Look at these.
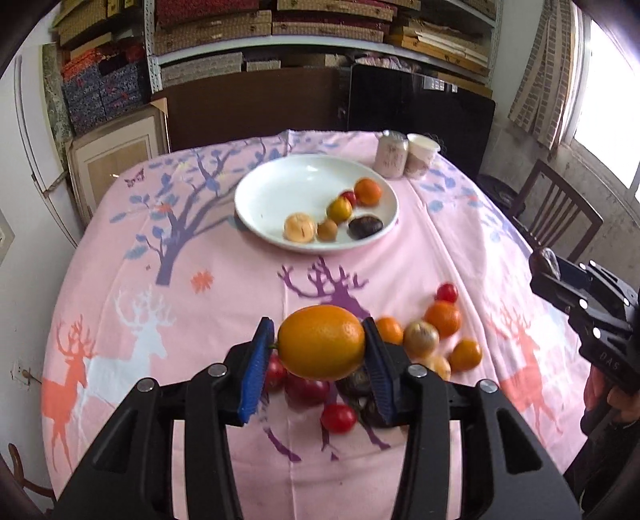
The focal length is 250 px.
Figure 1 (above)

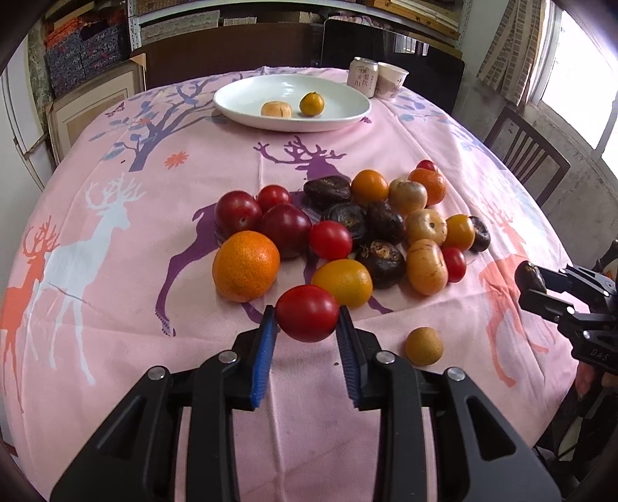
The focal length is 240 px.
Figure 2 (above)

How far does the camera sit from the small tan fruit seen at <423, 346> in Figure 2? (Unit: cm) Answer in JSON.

{"estimate_cm": 13.4}

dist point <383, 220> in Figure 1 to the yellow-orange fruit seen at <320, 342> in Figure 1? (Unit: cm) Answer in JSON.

{"estimate_cm": 28.9}

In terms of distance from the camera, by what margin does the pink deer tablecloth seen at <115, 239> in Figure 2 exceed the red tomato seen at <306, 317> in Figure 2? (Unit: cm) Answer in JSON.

{"estimate_cm": 7.0}

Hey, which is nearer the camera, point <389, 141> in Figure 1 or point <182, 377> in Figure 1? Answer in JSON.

{"estimate": "point <182, 377> in Figure 1"}

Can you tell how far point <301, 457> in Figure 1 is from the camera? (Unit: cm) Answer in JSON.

{"estimate_cm": 17.4}

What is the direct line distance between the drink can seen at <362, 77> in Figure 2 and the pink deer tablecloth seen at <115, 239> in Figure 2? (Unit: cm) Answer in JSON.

{"estimate_cm": 51.3}

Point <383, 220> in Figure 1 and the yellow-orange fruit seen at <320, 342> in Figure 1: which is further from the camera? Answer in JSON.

{"estimate": "point <383, 220> in Figure 1"}

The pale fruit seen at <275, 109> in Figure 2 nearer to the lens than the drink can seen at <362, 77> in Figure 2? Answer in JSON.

{"estimate": true}

